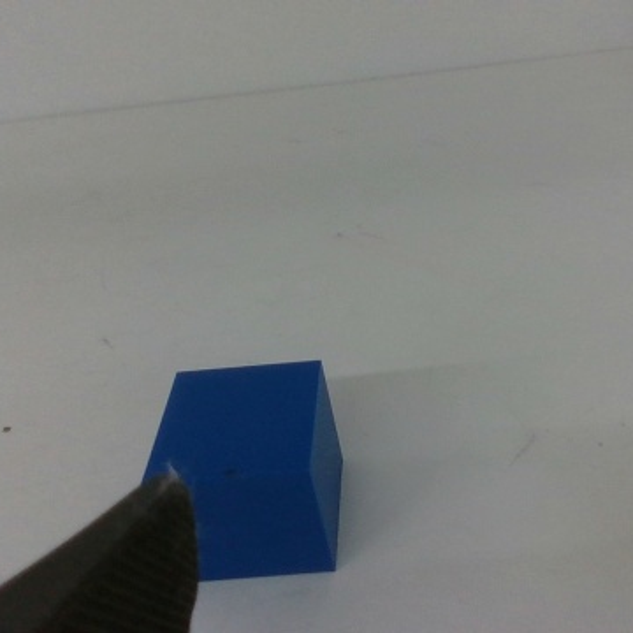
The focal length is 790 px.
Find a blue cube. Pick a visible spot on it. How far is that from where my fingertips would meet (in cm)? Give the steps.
Where the fingertips would meet: pixel (437, 526), depth ≈ 11.9 cm
Blue cube: pixel (248, 466), depth ≈ 24.1 cm
Ahead = object depth − fingertip depth = 24.1 − 11.9 = 12.2 cm
Right of the fingertips ≈ -5.0 cm
Down from the fingertips ≈ 1.4 cm
Distance = √(ahead² + right² + down²) = √(12.2² + (-5.0)² + 1.4²) = 13.3 cm
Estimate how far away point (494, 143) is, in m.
0.508
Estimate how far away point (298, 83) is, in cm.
61.2
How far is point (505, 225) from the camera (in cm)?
42.9
